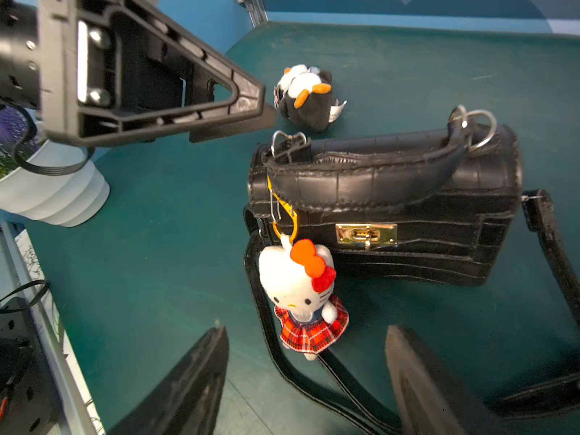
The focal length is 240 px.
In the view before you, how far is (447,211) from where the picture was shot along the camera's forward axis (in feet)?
0.502

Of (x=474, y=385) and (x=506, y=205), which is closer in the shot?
(x=506, y=205)

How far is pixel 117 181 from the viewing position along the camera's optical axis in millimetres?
474

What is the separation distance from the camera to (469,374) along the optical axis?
0.637ft

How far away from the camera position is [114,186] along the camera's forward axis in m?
0.467

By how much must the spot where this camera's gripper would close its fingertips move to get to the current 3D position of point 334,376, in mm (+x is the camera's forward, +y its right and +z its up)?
(120, 35, -82)

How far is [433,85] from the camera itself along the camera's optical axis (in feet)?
1.246

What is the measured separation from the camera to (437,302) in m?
0.226

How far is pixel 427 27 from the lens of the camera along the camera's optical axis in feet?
1.515

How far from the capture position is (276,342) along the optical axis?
0.247 meters

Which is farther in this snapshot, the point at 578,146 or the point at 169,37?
the point at 578,146

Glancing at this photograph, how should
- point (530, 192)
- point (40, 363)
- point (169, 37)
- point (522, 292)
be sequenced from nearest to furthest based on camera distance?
point (169, 37)
point (530, 192)
point (522, 292)
point (40, 363)

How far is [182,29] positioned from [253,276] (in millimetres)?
224

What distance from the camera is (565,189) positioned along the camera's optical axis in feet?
0.797

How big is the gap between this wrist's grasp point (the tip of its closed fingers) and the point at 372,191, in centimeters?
6.9

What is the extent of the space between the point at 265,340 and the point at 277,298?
0.252ft

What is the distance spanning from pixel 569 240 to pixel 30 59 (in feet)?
1.446

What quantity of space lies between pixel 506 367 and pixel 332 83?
1.473 feet

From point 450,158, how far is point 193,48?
0.142 m

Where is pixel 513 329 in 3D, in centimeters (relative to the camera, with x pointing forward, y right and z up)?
(20.0, 18.8, -8.8)

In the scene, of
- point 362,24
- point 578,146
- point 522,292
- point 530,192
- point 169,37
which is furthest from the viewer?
point 362,24

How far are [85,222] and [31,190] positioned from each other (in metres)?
0.086

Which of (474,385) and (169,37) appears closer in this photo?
(169,37)

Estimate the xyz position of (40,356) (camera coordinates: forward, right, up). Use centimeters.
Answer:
(30.8, -29.4, -15.3)

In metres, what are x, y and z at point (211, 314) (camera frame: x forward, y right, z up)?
(0.281, -0.087, -0.100)

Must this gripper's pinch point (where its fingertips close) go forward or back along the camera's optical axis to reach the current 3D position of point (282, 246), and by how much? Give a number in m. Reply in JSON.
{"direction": "forward", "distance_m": 0.100}

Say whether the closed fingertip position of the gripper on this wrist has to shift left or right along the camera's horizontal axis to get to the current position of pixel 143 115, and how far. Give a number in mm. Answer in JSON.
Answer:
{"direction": "left", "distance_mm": 86}
